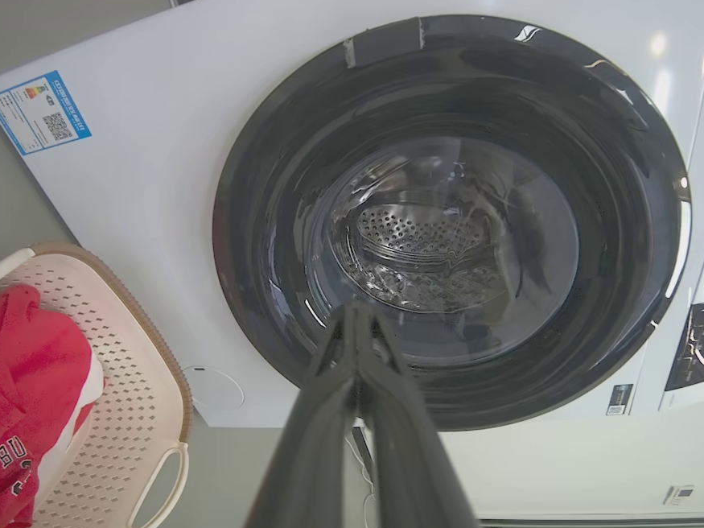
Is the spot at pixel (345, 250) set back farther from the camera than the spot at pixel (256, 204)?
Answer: yes
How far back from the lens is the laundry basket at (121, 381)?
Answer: 503 mm
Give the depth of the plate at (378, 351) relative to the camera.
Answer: This image doesn't seem to have a plate in it.
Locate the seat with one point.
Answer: This photo doesn't show any seat.
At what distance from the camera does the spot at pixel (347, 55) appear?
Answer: 343 mm
